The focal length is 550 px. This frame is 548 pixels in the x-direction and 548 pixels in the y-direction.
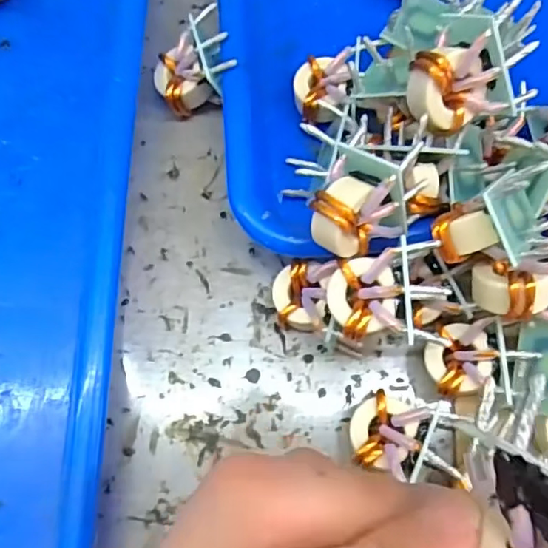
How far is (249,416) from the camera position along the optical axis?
0.741 feet

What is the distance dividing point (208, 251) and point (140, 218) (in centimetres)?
3.4

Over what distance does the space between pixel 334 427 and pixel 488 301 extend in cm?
8.0

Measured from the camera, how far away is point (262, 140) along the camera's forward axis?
256mm

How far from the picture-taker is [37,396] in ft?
0.718

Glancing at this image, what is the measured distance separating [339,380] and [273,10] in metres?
0.189

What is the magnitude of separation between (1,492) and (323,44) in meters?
0.248

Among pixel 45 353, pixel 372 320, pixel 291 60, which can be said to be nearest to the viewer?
pixel 372 320

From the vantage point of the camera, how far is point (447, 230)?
19.6cm

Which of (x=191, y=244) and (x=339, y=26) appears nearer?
(x=191, y=244)

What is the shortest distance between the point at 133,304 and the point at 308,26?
0.543ft

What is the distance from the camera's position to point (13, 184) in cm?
24.5

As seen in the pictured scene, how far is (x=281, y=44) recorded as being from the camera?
27.5 cm

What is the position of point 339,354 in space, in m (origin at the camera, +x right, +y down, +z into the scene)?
(0.028, 0.035, 0.236)

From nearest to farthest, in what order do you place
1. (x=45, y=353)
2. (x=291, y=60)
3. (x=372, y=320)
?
1. (x=372, y=320)
2. (x=45, y=353)
3. (x=291, y=60)

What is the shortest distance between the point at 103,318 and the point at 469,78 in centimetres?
15.9

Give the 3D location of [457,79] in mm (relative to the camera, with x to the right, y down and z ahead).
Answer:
(65, -69, 197)

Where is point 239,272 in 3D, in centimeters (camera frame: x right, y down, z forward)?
(-1.5, -0.1, 24.4)

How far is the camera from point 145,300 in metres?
0.236

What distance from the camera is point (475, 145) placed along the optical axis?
23.6cm

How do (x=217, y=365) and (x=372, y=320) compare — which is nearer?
(x=372, y=320)

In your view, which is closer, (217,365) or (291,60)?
(217,365)

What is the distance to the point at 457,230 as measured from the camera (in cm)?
19.5
